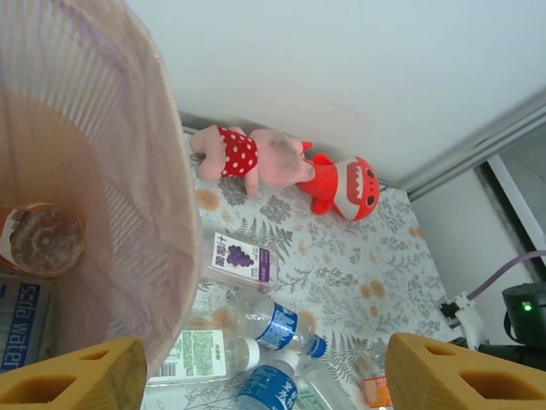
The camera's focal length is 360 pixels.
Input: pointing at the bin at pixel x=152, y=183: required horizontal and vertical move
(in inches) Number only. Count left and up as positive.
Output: [2.3, 0.3]
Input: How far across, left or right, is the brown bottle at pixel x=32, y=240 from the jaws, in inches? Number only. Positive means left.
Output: 6.7
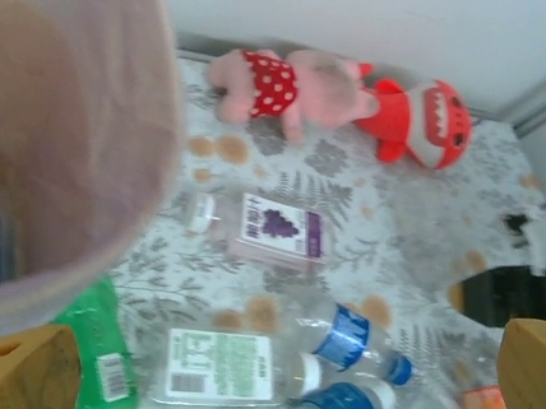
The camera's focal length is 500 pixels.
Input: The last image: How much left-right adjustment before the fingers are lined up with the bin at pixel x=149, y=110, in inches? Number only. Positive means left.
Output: 2.2
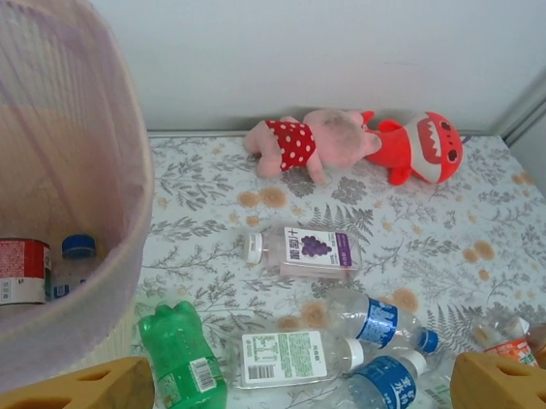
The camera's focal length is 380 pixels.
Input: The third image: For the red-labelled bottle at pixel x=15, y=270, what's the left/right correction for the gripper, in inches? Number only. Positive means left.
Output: 10.3
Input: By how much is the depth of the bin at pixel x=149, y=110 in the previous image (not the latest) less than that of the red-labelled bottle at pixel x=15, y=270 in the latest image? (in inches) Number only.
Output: 5.7
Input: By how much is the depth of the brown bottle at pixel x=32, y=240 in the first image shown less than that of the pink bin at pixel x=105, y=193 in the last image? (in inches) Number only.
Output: 4.0
